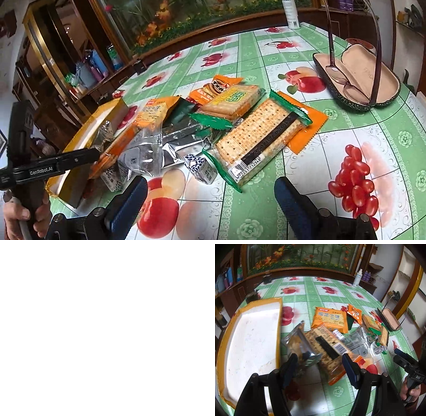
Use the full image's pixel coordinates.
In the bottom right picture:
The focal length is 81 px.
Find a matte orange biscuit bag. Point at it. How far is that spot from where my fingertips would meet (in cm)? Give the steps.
Where the fingertips would meet: at (319, 354), depth: about 13.1 cm
Matte orange biscuit bag: at (331, 319), depth: about 21.3 cm
Ahead = object depth - fingertip depth = 21.3 - 13.1 = 8.2 cm
Right of the fingertips: about 3.0 cm
Down from the fingertips: about -7.1 cm
Distance = sqrt(ahead^2 + right^2 + down^2) = sqrt(8.2^2 + 3.0^2 + (-7.1)^2) = 11.3 cm
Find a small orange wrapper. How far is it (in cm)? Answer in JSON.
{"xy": [354, 312], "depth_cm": 27.0}
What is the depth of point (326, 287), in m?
0.407
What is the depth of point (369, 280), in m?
1.145
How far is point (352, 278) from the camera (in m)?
1.144
